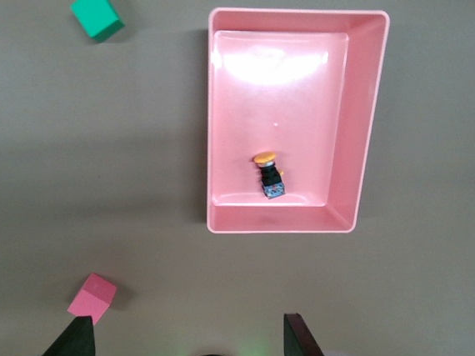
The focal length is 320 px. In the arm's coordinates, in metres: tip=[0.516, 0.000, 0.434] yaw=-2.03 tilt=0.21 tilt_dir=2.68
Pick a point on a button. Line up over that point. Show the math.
Button: at (268, 174)
Spot straight below the gripper: (201, 157)
Offset right in the image ≈ 0.117 m
Offset up in the image ≈ -0.028 m
Image right, in the arm's axes = (cos(yaw), sin(yaw)) = (cos(-2.03), sin(-2.03)) = (-0.443, -0.896)
Image up, in the arm's axes = (-sin(yaw), cos(yaw)) = (0.896, -0.443)
Move = offset right · image right + offset up · image up = 0.117 · (-0.443, -0.896) + (-0.028) · (0.896, -0.443) = (-0.077, -0.092) m
Target = tip + move = (0.516, 0.000) + (-0.077, -0.092) = (0.439, -0.092) m
Distance to move = √((-0.077)² + (-0.092)²) = 0.120 m
Already lined up (within 0.02 m)? 0.120 ≥ 0.02, so no
